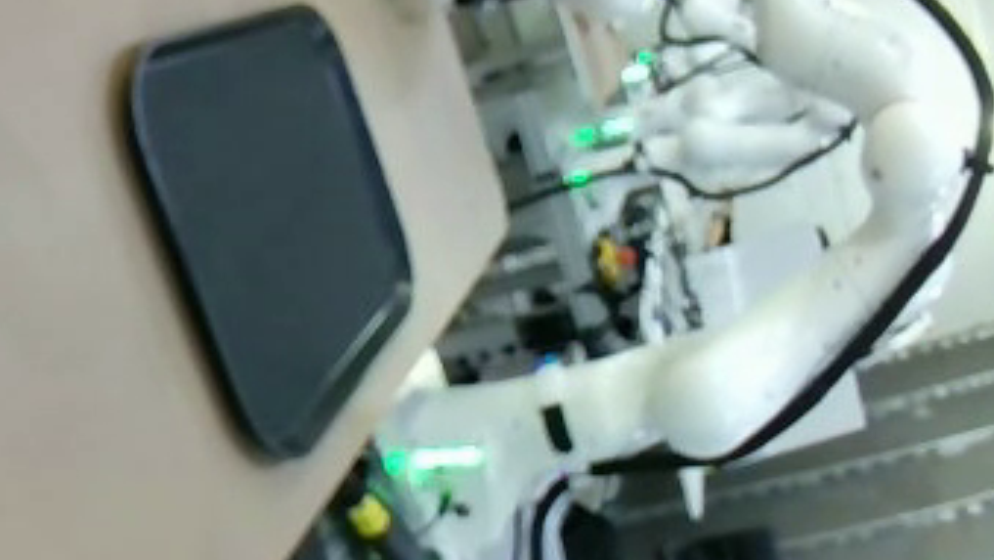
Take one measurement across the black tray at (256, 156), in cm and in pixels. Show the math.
Real size ≈ 26.3 cm
Opposite edges: (213, 30), (342, 404)
Size in pixels = sqrt((342 - 213)^2 + (404 - 30)^2) = 396 px
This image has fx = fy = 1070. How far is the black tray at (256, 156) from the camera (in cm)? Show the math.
Depth = focal length * real size / size in pixels = 1070 * 26.3 / 396 = 71.1 cm
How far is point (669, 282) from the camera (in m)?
2.80
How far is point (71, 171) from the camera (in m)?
0.52
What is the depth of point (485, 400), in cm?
117.1
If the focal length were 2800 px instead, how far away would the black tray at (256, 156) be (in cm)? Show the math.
Depth = focal length * real size / size in pixels = 2800 * 26.3 / 396 = 186.0 cm
